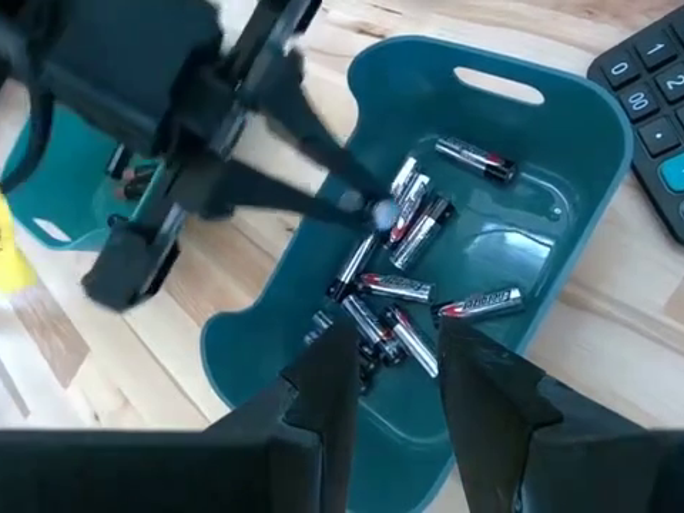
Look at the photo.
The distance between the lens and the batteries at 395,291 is 10.7 inches.
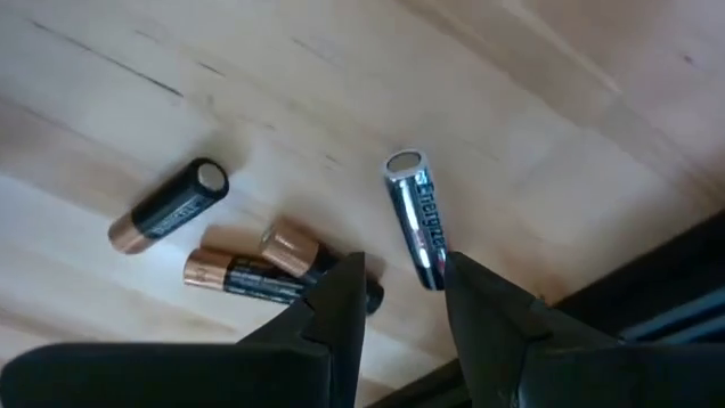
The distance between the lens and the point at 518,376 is 2.6 inches.
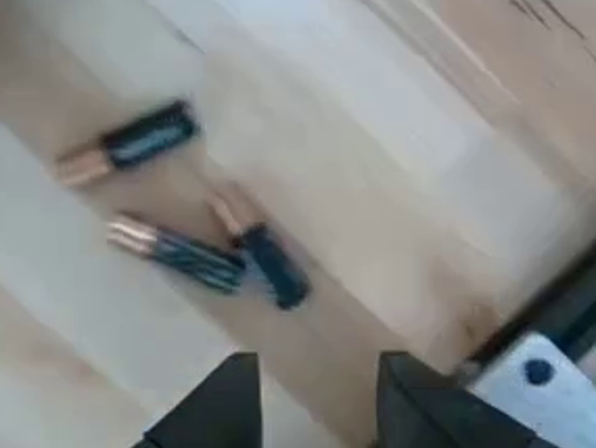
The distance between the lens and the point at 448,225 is 9.7 inches.
